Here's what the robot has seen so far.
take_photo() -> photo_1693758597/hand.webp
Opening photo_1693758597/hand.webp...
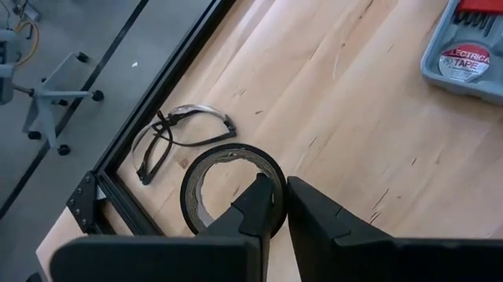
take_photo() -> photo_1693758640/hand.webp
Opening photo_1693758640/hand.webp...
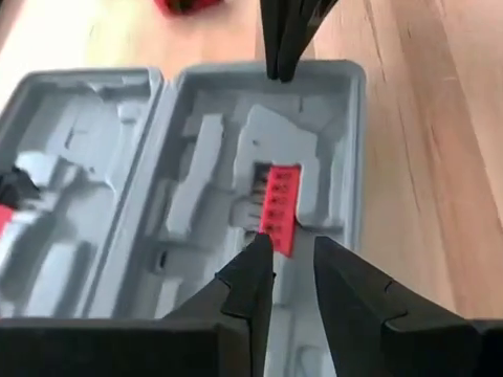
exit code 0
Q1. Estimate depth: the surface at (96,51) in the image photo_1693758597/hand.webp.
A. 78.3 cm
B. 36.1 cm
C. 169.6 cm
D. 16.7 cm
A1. C

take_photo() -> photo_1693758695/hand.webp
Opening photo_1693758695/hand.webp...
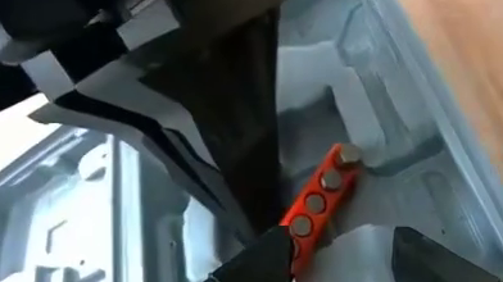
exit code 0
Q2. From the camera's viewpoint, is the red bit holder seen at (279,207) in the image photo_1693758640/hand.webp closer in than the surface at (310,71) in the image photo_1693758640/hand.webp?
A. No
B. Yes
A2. B

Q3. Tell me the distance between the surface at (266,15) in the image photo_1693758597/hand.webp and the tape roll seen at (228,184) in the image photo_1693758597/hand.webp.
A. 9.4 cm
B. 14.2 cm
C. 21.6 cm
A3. C

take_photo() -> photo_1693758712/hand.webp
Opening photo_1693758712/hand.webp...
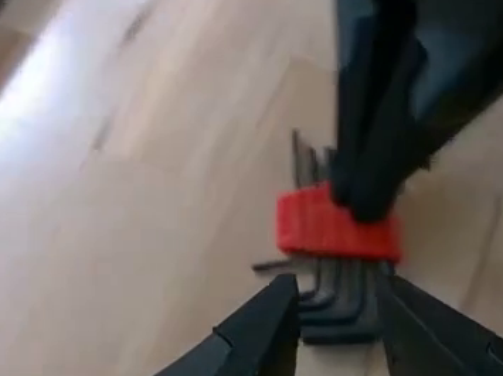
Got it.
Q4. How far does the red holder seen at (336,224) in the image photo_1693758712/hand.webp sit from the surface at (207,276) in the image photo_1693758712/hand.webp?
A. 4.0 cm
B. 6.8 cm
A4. A

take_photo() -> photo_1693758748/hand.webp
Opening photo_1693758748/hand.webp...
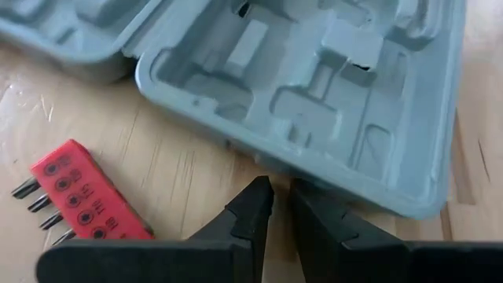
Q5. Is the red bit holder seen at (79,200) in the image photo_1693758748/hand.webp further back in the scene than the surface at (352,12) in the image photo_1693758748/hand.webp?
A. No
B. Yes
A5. A

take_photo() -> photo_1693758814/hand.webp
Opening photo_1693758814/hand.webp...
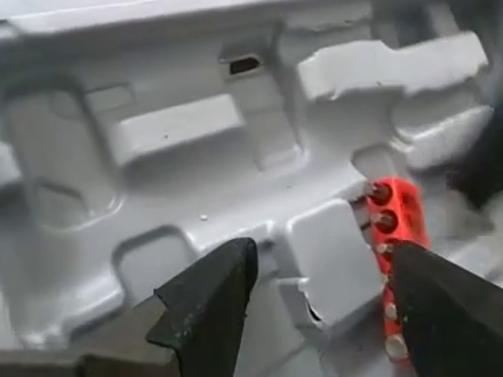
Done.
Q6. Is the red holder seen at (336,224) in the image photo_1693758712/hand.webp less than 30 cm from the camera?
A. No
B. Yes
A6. B

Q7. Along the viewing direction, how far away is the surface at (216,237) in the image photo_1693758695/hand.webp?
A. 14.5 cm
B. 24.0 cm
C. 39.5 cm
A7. A

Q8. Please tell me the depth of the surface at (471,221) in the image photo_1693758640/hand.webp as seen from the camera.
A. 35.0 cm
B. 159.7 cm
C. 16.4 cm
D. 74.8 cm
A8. C

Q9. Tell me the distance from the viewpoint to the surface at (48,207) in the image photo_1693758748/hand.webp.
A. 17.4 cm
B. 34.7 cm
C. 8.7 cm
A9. C

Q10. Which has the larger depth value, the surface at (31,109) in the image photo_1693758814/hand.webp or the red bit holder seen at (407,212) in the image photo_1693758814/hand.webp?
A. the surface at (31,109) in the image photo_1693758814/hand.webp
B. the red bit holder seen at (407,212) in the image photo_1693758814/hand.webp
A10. B

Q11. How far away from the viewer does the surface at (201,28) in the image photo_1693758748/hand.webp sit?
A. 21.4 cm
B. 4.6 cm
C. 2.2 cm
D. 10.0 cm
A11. D

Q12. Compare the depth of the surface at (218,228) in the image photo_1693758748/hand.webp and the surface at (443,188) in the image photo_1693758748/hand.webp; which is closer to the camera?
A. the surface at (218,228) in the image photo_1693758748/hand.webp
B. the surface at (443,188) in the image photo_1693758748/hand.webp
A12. A

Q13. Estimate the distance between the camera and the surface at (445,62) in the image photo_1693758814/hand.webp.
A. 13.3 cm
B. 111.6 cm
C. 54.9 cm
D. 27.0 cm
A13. A

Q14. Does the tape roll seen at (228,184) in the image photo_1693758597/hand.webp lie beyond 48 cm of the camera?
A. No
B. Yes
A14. A

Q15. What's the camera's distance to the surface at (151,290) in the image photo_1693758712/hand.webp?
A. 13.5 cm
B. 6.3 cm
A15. A

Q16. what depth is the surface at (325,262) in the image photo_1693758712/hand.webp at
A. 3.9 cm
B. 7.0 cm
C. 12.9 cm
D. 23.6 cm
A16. C

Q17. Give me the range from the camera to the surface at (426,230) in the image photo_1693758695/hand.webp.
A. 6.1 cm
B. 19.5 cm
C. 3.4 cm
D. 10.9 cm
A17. D

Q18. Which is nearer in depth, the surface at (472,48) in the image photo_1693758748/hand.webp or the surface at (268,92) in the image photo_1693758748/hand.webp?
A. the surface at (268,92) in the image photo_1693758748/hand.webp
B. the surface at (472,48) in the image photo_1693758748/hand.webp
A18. A

